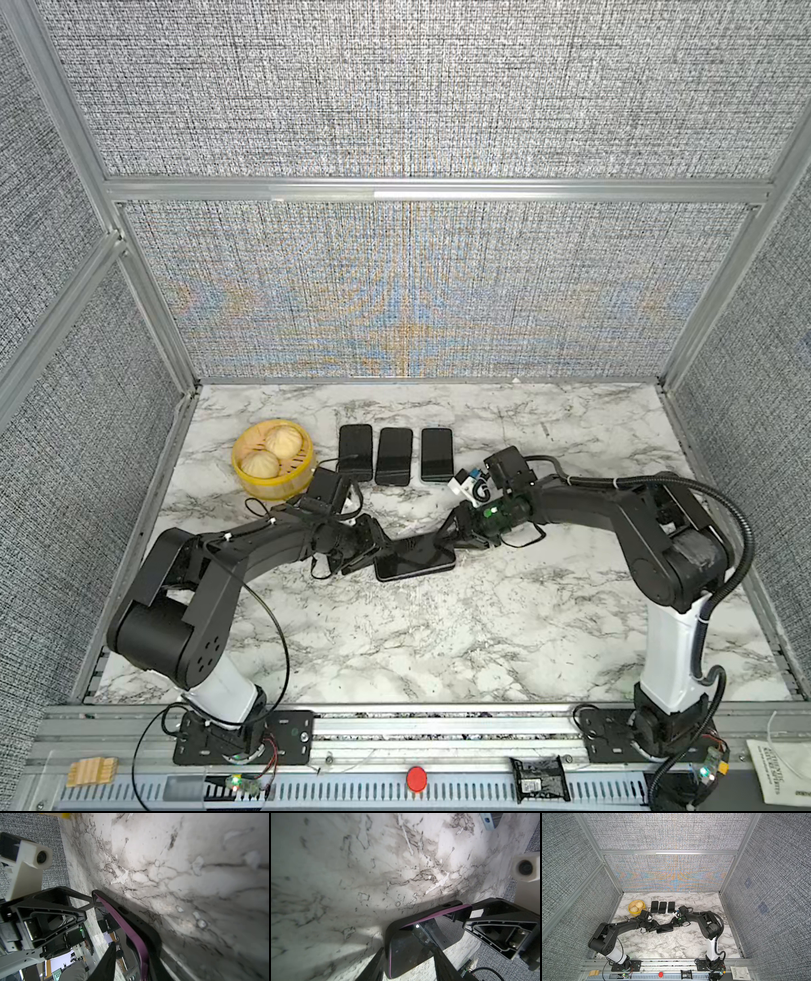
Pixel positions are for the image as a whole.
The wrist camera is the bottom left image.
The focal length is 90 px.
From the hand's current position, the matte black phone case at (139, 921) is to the right.
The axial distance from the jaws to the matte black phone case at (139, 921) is 0.012 metres.
